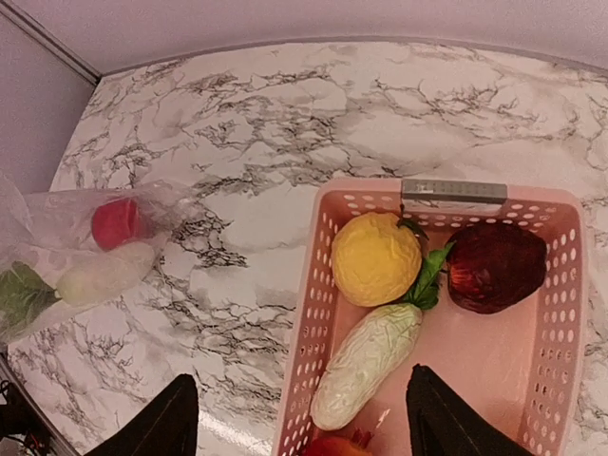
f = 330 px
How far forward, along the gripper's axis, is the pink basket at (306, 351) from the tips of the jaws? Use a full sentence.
Depth-wise, along the approach, the pink basket at (306, 351) lies in front of the fingers by 10.9 cm.
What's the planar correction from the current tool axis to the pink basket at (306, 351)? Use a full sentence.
Aligning the claw with the pink basket at (306, 351) in the end effector's frame takes 0.7 cm right and 10.2 cm down.
